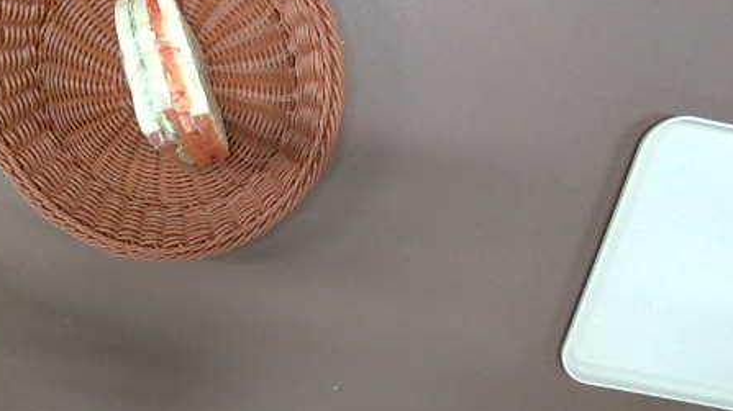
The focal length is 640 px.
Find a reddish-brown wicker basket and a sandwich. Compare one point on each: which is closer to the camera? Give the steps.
Reddish-brown wicker basket: at (64, 162), depth ≈ 55.3 cm
Sandwich: at (171, 74), depth ≈ 44.2 cm
Comparison: 44.2 < 55.3
Closer: sandwich
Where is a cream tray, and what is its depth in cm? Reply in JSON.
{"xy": [719, 285], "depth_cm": 58.7}
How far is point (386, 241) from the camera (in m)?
0.589
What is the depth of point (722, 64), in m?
0.524
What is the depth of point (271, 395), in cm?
65.1
